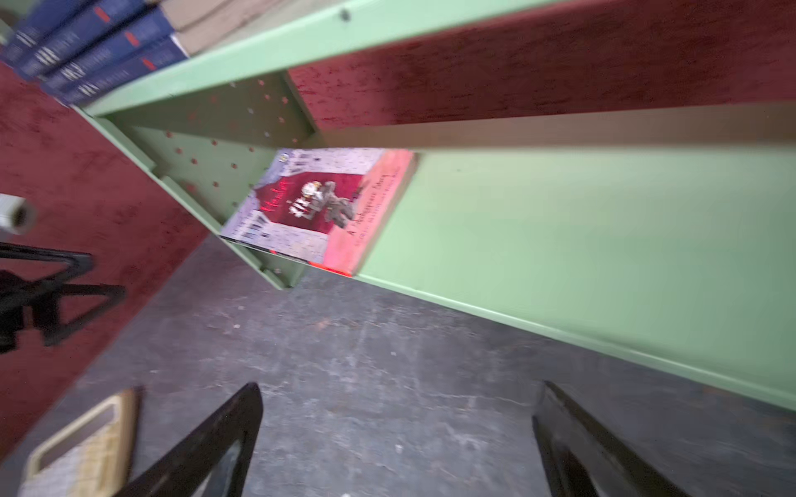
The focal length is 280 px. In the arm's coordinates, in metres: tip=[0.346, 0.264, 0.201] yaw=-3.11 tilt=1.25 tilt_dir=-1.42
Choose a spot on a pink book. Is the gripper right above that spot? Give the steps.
Pink book: pixel (316, 209)
Spot straight below the gripper: (469, 472)
Offset right in the image ≈ -0.093 m
Offset up in the image ≈ 0.184 m
Image right, in the arm's axes = (cos(yaw), sin(yaw)) = (cos(-3.11), sin(-3.11)) = (-1.000, -0.032)
Image up, in the arm's axes = (-sin(yaw), cos(yaw)) = (0.032, -1.000)
Move = offset right · image right + offset up · image up = -0.093 · (-1.000, -0.032) + 0.184 · (0.032, -1.000) = (0.099, -0.181) m
Target = tip + move = (0.346, 0.264) + (0.099, -0.181) = (0.445, 0.083) m
Length of the move = √(0.099² + (-0.181)²) = 0.206 m
Lined up (within 0.02 m)? 0.206 ≥ 0.02, so no
